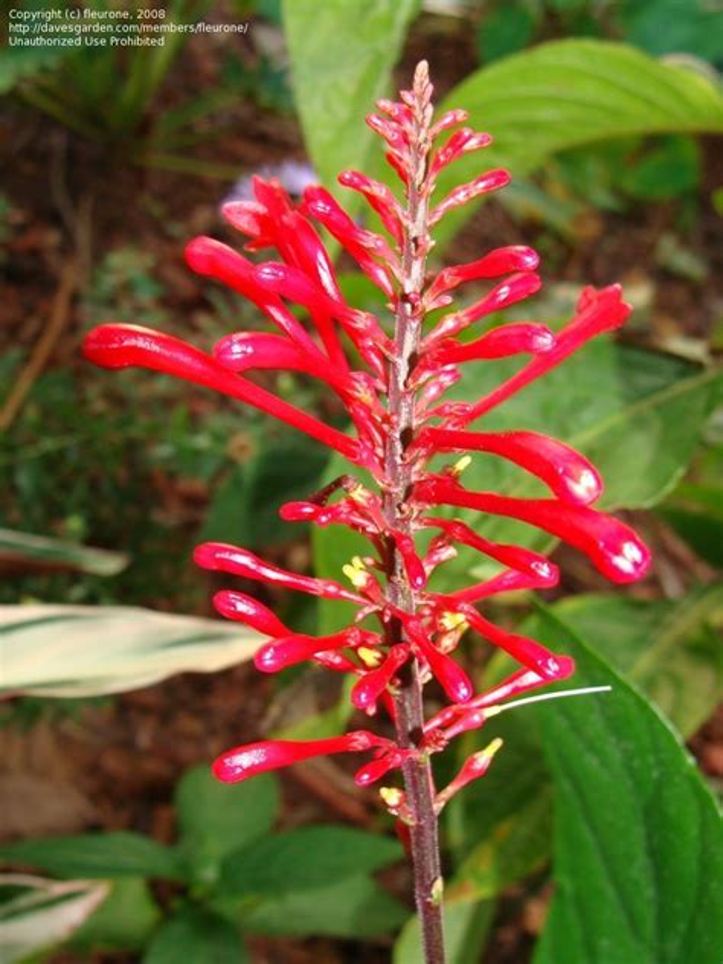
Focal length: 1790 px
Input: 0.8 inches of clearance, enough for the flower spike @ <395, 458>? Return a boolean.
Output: false
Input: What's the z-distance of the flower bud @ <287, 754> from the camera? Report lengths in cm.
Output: approximately 16.5 centimeters
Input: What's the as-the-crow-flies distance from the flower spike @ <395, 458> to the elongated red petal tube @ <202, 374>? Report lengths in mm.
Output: approximately 20 millimeters
